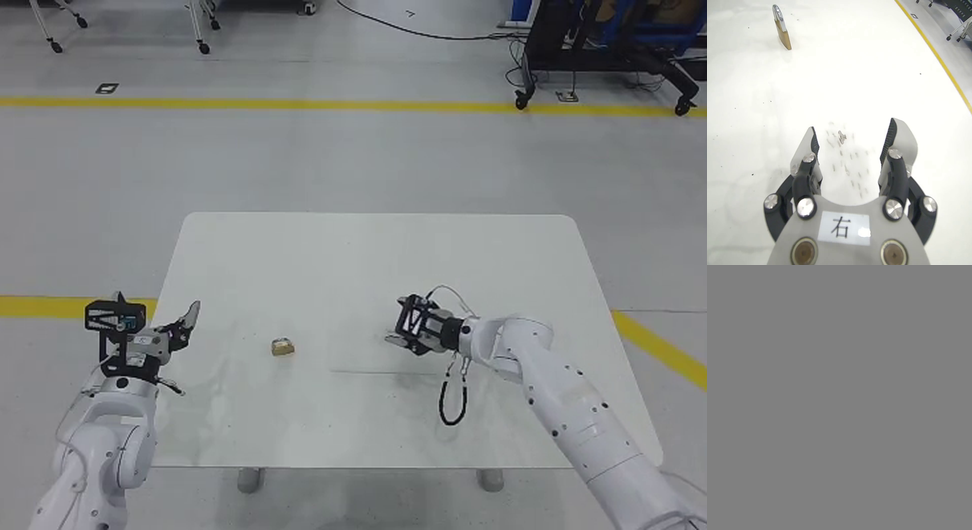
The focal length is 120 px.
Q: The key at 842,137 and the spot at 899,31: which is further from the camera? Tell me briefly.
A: Probably the spot at 899,31.
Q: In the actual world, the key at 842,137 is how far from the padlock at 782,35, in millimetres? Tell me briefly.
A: Close to 215 millimeters.
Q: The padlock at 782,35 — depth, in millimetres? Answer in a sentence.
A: It's 203 millimeters away.
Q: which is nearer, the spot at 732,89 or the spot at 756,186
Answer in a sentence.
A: It looks like the spot at 756,186 is nearer.
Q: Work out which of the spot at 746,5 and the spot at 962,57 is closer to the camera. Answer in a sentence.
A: The spot at 746,5 is nearer.
